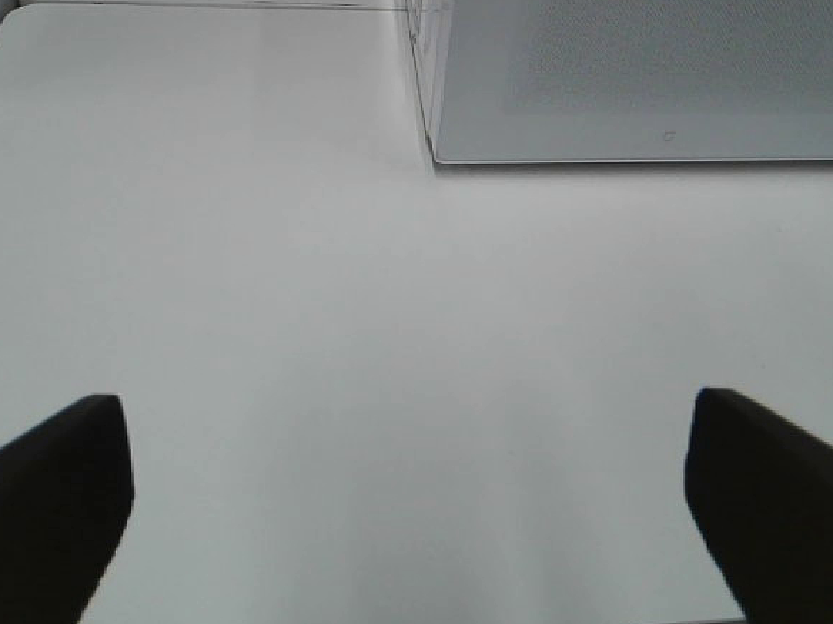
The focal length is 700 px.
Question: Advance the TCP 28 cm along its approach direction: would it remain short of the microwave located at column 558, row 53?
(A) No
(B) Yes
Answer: B

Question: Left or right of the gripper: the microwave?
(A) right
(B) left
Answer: A

